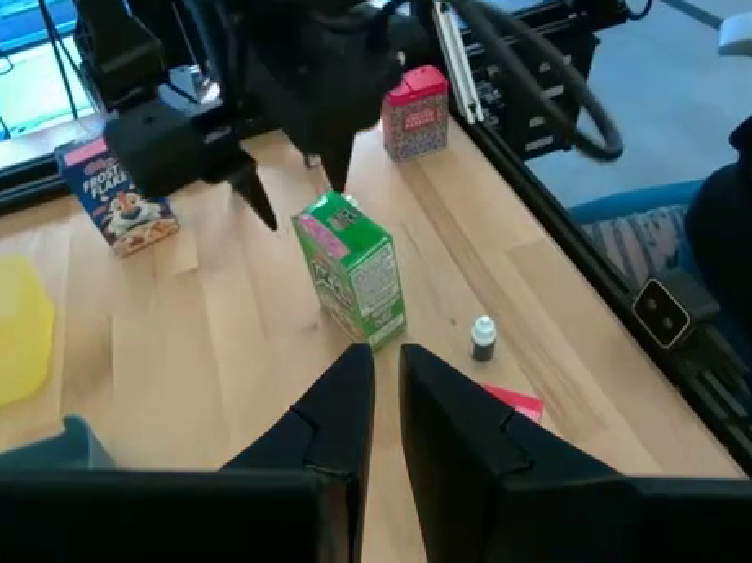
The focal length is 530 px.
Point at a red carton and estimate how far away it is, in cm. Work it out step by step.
Position in the image: (416, 100)
Endpoints: (415, 69), (415, 155)
Size in the image = 155 − 69 = 86 px
True size ≈ 9.1 cm
Depth = focal length × true size ÷ size in the image = 530 × 9.1 ÷ 86 = 56.1 cm
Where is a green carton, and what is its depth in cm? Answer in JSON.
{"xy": [348, 245], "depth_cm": 36.2}
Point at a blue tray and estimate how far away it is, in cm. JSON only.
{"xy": [72, 449], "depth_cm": 40.5}
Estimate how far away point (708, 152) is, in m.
1.620
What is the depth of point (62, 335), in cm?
51.2
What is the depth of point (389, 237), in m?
0.363
